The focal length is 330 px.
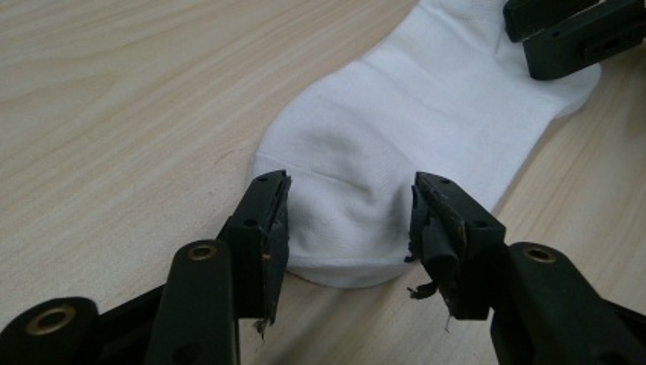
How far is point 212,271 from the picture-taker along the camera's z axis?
61 millimetres

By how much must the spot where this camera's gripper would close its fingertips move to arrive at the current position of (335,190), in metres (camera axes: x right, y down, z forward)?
(-0.006, -0.005, -0.012)

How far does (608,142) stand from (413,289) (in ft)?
0.423

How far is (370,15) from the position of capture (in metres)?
0.179

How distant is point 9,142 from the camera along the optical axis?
115 mm

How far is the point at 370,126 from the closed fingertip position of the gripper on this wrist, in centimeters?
2.8

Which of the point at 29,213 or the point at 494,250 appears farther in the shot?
the point at 29,213

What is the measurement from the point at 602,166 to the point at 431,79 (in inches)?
3.43

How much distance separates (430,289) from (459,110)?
76 mm

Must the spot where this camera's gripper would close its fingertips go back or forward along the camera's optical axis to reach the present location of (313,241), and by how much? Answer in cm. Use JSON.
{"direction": "back", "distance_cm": 1.8}

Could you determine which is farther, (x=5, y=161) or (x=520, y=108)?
(x=520, y=108)

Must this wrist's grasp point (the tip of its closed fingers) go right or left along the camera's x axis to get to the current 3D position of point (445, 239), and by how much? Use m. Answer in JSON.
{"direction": "right", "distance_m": 0.018}

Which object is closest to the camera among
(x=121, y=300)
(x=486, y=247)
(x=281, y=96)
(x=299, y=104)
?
(x=486, y=247)

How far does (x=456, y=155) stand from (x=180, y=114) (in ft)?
0.354

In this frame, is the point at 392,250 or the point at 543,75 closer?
the point at 392,250

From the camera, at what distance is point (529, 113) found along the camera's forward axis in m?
0.145

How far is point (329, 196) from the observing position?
0.329ft

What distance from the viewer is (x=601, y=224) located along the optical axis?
0.436ft

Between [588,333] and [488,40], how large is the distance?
0.508ft

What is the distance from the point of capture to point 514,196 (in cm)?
13.1

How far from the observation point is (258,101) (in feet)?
0.458

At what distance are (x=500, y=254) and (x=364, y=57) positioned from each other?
0.110 metres

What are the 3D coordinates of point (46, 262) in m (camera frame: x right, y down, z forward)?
(-0.083, 0.024, 0.099)

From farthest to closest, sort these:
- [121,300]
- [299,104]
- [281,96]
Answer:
1. [281,96]
2. [299,104]
3. [121,300]

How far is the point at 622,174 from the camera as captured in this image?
0.147m

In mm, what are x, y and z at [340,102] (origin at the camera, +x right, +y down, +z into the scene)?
(6, -29, 121)

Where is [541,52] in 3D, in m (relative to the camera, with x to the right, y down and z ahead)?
(0.097, -0.058, 0.145)
